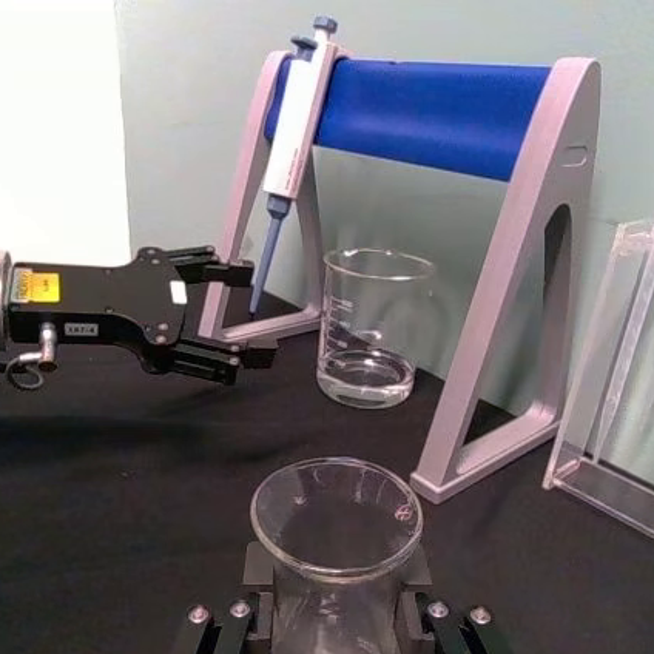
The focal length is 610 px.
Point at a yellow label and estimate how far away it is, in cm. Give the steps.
Position in the image: (37, 286)
Endpoints: (19, 286), (59, 286)
Apparent span = 59 - 19 = 40 px
Physical span: about 2.1 cm
Depth = focal length * physical span / apparent span = 610 * 2.1 / 40 = 32.0 cm
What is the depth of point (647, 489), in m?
0.424
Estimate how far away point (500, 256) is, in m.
0.365
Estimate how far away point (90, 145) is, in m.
0.965
